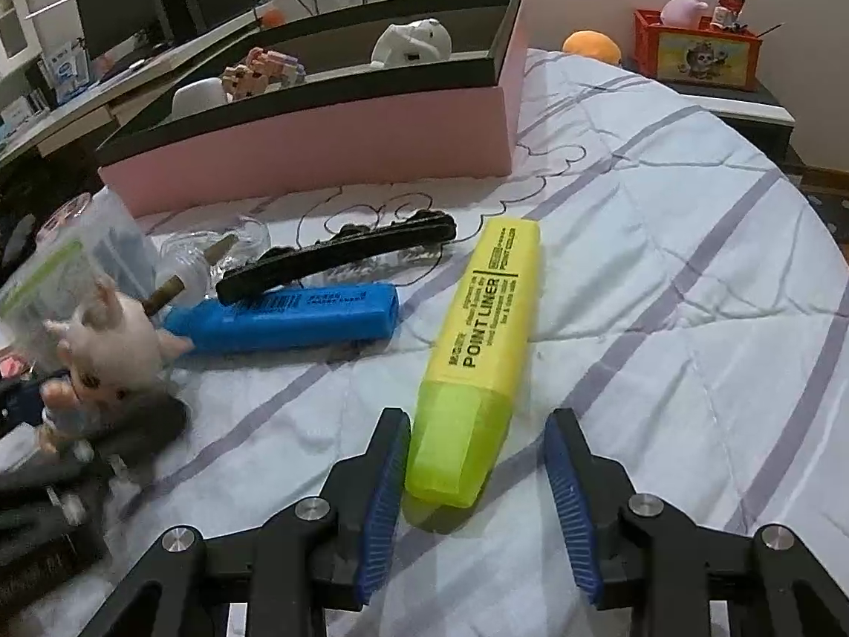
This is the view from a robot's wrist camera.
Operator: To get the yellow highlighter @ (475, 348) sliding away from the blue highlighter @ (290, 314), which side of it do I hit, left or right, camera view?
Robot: left
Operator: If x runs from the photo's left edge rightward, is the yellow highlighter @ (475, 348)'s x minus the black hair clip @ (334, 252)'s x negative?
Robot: no
